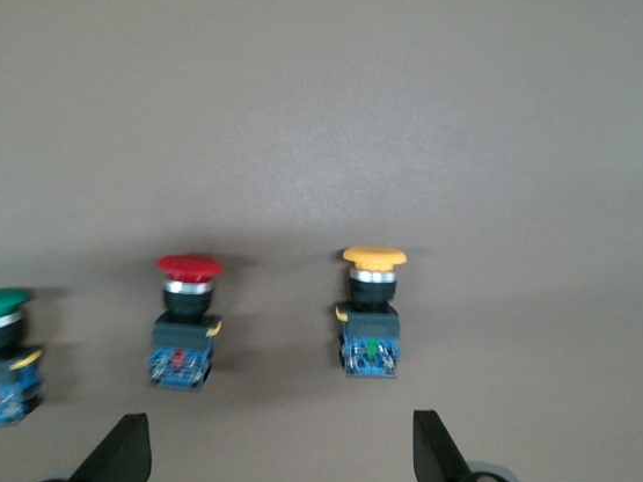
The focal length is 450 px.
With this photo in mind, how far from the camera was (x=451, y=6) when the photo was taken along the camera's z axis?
0.971 feet

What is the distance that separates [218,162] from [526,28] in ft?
0.73

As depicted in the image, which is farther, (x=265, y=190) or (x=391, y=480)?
(x=391, y=480)

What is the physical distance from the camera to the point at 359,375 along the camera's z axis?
27.9 centimetres

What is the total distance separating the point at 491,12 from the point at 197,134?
20.8cm

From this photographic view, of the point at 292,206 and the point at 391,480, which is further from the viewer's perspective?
the point at 391,480

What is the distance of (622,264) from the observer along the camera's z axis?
0.32m

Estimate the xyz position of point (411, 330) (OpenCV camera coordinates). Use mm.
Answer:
(63, 62, 311)

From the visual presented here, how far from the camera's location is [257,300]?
0.981 ft

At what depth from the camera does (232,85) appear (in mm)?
287

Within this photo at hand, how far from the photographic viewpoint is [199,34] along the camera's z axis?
28.3 centimetres

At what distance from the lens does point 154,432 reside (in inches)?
11.76

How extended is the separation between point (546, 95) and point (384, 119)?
0.11m

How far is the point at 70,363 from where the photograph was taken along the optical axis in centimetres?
29.0

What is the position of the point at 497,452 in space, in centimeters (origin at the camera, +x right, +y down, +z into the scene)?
(12.9, 15.5, 32.3)

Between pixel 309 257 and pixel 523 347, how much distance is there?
0.17 metres

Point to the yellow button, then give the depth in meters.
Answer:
(370, 320), 0.280 meters

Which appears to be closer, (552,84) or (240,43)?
(240,43)
